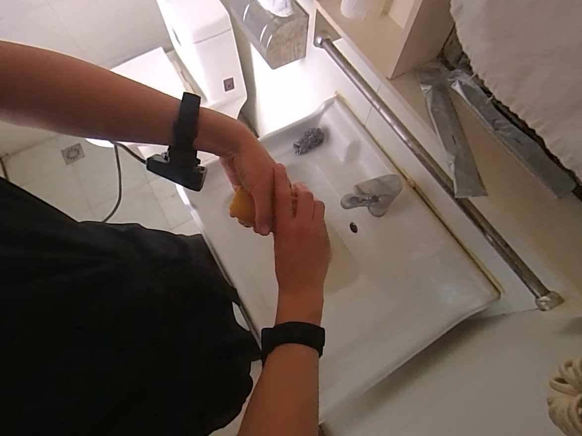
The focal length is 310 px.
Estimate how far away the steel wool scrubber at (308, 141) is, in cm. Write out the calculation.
Endpoints: (294, 150), (324, 132)
True span ≈ 9.1 cm
Span in pixels = √((324 - 294)² + (150 - 132)²) = 35 px
Depth = focal length · true span / span in pixels = 310 · 9.1 / 35 = 80.6 cm
